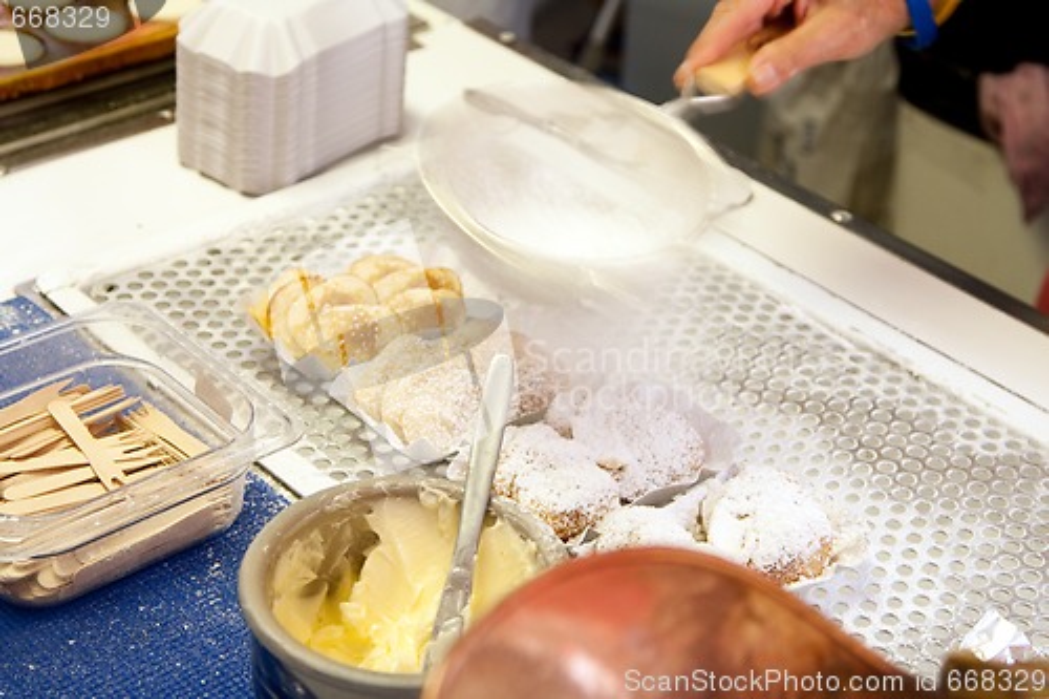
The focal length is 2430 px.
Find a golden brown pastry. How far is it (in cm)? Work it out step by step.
Position in the image: (357, 307)
Edges: (257, 322), (460, 292)
Apparent size = √((460 - 257)² + (322 - 292)²) = 205 px
Physical size ≈ 11.3 cm
Distance from the camera = focal length · physical size / apparent size = 2430 · 11.3 / 205 = 133.9 cm
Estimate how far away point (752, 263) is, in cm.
149.3
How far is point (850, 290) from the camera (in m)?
1.473
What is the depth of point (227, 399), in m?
1.228
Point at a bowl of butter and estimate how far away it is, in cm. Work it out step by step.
Position in the image: (372, 582)
Edges: (254, 637), (527, 515)
Apparent size = √((527 - 254)² + (637 - 515)²) = 299 px
Physical size ≈ 13.0 cm
Distance from the camera = focal length · physical size / apparent size = 2430 · 13.0 / 299 = 105.7 cm
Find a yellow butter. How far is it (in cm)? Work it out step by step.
Position in the image: (391, 582)
Edges: (277, 620), (531, 542)
Apparent size = √((531 - 277)² + (620 - 542)²) = 266 px
Physical size ≈ 11.6 cm
Distance from the camera = focal length · physical size / apparent size = 2430 · 11.6 / 266 = 106.0 cm
